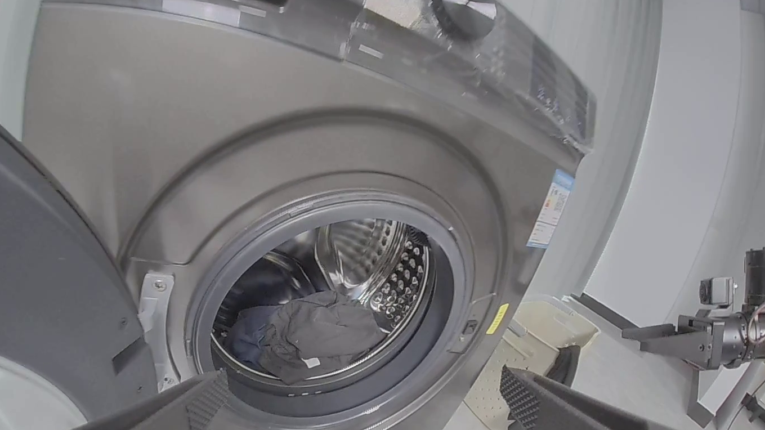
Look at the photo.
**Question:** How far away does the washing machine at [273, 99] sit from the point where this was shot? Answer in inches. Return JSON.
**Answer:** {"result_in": 7.1}

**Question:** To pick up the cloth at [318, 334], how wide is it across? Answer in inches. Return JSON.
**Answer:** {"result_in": 4.8}

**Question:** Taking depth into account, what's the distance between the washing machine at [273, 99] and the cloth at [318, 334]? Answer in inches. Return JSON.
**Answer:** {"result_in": 13.4}

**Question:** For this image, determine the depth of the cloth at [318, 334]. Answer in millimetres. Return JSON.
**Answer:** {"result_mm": 417}

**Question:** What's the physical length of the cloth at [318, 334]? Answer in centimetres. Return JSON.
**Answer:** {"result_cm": 19.3}

